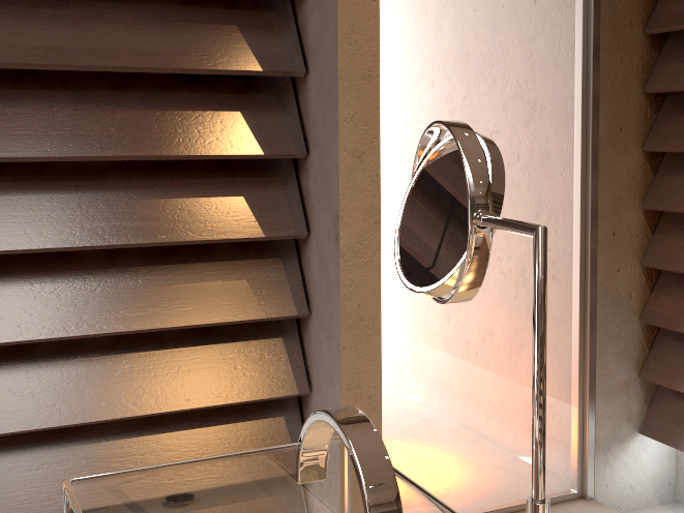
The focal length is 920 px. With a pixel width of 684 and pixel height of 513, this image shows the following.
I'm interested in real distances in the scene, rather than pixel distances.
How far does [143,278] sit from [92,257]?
119mm

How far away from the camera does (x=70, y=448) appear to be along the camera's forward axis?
2.08 metres

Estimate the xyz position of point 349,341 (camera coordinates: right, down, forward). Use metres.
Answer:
(0.02, 0.19, 2.05)

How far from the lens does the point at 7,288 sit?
1.98 meters

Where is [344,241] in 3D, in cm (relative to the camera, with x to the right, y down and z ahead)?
(1, -3, 202)

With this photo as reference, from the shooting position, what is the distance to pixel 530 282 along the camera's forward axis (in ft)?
9.39

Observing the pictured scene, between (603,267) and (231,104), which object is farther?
(603,267)

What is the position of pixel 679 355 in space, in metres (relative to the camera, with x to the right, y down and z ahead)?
(1.09, 0.32, 2.92)

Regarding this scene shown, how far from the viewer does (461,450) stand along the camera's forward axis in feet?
9.28

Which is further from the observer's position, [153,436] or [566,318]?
[566,318]

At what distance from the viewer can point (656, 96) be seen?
116 inches

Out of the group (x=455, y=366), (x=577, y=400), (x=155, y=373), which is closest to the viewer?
(x=155, y=373)

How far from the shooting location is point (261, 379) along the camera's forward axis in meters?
2.19

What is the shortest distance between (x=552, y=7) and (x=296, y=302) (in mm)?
1304

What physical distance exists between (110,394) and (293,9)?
38.9 inches

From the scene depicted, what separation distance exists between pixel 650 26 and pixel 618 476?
1.48 metres

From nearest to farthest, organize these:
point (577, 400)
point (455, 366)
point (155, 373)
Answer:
point (155, 373) → point (455, 366) → point (577, 400)

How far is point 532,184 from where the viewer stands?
9.27ft

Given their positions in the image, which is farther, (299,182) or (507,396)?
(507,396)

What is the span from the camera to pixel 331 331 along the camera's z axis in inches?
82.2

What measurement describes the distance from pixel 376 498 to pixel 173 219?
1479 mm

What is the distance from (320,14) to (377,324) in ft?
2.32

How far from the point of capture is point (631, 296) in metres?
2.99
